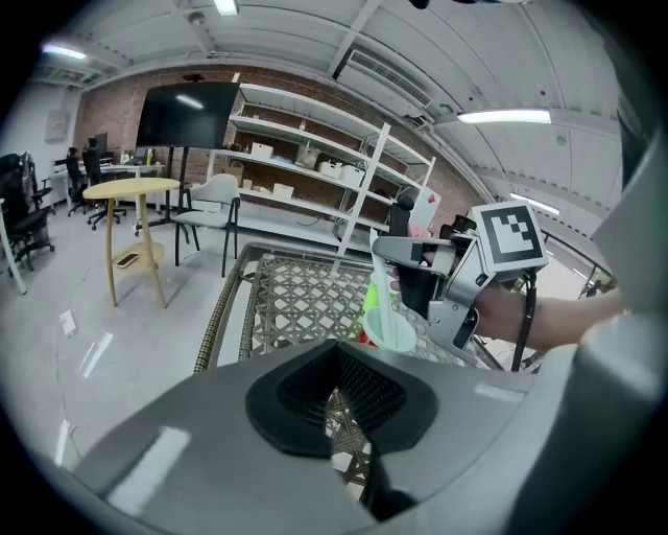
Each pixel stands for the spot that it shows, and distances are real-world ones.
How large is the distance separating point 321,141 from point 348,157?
0.59m

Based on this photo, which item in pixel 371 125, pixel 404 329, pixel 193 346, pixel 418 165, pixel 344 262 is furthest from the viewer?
pixel 418 165

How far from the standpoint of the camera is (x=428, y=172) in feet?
6.79

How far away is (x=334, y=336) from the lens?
26.2 centimetres

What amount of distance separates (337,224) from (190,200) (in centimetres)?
217.0

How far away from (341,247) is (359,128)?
173.9cm

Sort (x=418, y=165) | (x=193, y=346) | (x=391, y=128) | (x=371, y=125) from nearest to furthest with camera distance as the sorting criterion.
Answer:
(x=193, y=346)
(x=371, y=125)
(x=391, y=128)
(x=418, y=165)

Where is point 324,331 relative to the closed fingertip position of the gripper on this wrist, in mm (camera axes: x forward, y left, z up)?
(155, 23, -64)

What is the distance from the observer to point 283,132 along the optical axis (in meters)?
1.54

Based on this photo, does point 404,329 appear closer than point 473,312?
No

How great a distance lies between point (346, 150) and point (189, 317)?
7.499 ft

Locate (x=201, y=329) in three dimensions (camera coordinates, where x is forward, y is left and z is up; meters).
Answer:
(0.773, 0.808, -0.400)

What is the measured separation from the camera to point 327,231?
269.5cm

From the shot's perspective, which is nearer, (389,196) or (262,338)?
(262,338)

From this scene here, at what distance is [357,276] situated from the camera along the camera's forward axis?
493mm

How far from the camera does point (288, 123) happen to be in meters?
1.85

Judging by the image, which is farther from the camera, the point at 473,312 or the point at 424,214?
the point at 424,214

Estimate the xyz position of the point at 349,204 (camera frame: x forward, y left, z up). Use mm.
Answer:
(2642, -289, 1063)

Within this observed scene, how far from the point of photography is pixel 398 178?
2195 mm

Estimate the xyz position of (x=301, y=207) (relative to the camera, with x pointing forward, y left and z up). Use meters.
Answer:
(2.568, 0.534, 0.983)

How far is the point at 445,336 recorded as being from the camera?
0.13 metres

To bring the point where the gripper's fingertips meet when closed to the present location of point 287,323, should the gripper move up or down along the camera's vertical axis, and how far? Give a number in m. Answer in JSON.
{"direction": "down", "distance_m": 0.047}

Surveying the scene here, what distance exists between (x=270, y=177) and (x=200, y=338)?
232.0 cm

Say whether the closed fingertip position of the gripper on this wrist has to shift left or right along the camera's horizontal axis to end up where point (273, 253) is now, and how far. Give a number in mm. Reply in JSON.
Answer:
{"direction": "left", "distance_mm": 177}

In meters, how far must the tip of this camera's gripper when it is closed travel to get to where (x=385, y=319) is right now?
0.10

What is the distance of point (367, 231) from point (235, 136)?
9.240ft

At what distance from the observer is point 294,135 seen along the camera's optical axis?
5.278ft
